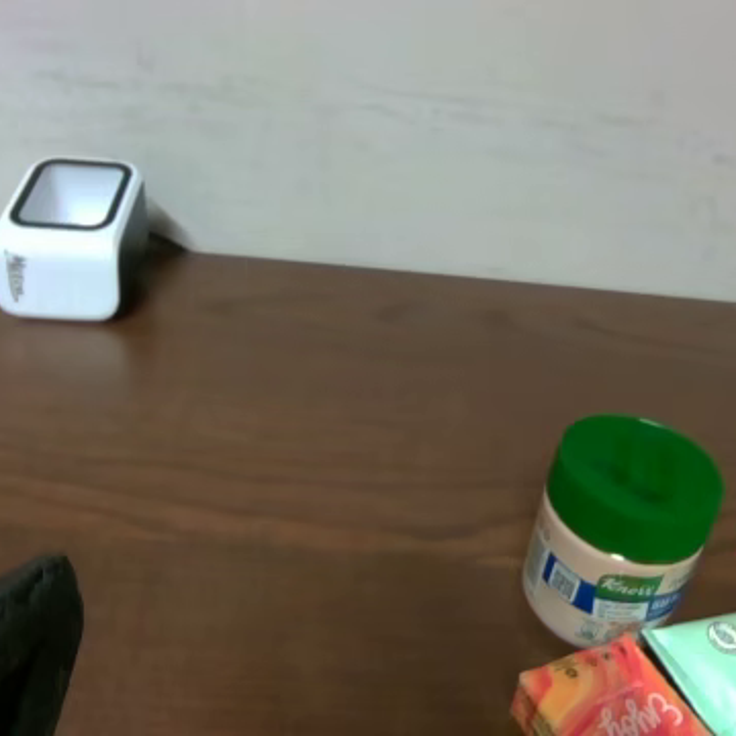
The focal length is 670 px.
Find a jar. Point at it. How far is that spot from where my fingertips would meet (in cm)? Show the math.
Where the fingertips would meet: at (403, 609), depth ≈ 9.5 cm
Jar: at (636, 487), depth ≈ 25.5 cm
Ahead = object depth - fingertip depth = 25.5 - 9.5 = 16.0 cm
Right of the fingertips ≈ 8.9 cm
Down from the fingertips ≈ 1.2 cm
Straight-line distance = sqrt(ahead^2 + right^2 + down^2) = sqrt(16.0^2 + 8.9^2 + 1.2^2) = 18.3 cm
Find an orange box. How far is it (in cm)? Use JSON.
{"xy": [600, 694], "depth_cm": 23.5}
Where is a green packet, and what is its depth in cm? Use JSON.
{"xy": [704, 651], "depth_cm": 26.1}
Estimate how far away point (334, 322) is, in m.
0.53
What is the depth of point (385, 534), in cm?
33.4
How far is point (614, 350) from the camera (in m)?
0.53
